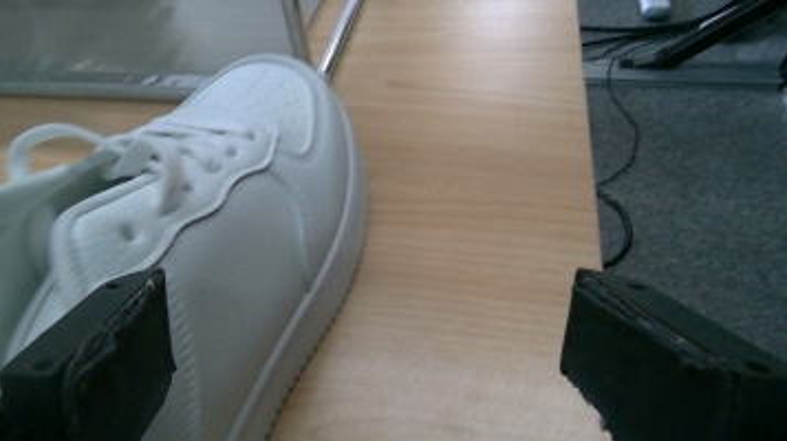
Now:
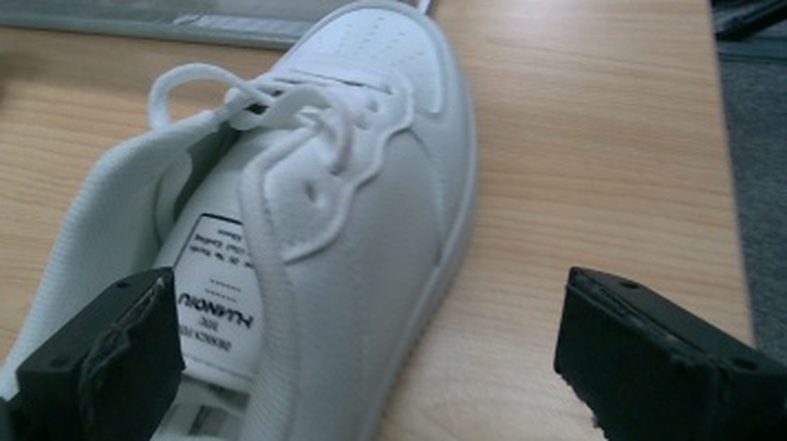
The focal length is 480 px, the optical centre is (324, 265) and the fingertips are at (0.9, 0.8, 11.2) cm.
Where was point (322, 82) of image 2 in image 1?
[189, 133]
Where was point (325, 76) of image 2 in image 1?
[194, 126]
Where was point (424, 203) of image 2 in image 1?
[282, 236]
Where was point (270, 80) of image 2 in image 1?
[139, 133]
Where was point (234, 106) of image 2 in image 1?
[95, 159]
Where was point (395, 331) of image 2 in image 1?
[255, 360]
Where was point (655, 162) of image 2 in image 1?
[530, 185]
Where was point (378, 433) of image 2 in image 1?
out of view
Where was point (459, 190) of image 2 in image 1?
[334, 222]
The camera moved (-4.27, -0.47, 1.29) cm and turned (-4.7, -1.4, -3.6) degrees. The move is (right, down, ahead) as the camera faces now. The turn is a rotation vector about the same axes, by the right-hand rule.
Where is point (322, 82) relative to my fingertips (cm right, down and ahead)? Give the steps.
Match in image 1: (189, 133)
Lens distortion: small
Corrected for the turn = (189, 133) rotated by (4.7, 1.4, 3.6) degrees = (208, 82)
Parallax in x = 208 − 322 = -114 px
Pixels from centre = 208 − 324 = -116 px
Depth = (focal length × move right − pixels from centre × move ahead) / parallax = (480 × (-4.27) − (-116) × 1.29) / (-114) = (-2049.6 − (-149.64)) / (-114) = -1899.96 / (-114) = 16.7 cm
Right of the camera = (x − centre x) × depth / focal length = (322 − 324) × 16.7 / 480 = -0.1 cm
Down from the camera = (y − centre y) × depth / focal length = (82 − 265) × 16.7 / 480 = -6.4 cm
From the fingertips = (right, down, depth) − fingertips = (-0.1, -6.4, 16.7) − (0.9, 0.8, 11.2) = (-1.0, -7.2, 5.5) cm
Is that point where the fingertips would close? no
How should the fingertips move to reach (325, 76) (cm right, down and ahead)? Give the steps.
Match in image 1: (194, 126)
Lens distortion: small
Corrected for the turn = (194, 126) rotated by (4.7, 1.4, 3.6) degrees = (213, 75)
Parallax in x = 213 − 325 = -112 px
Pixels from centre = 213 − 324 = -111 px
Depth = (focal length × move right − pixels from centre × move ahead) / parallax = (480 × (-4.27) − (-111) × 1.29) / (-112) = (-2049.6 − (-143.19)) / (-112) = -1906.41 / (-112) = 17.0 cm
Right of the camera = (x − centre x) × depth / focal length = (325 − 324) × 17.0 / 480 = 0.0 cm
Down from the camera = (y − centre y) × depth / focal length = (76 − 265) × 17.0 / 480 = -6.7 cm
From the fingertips = (right, down, depth) − fingertips = (0.0, -6.7, 17.0) − (0.9, 0.8, 11.2) = (-0.9, -7.5, 5.8) cm
Is that point where the fingertips would close? no
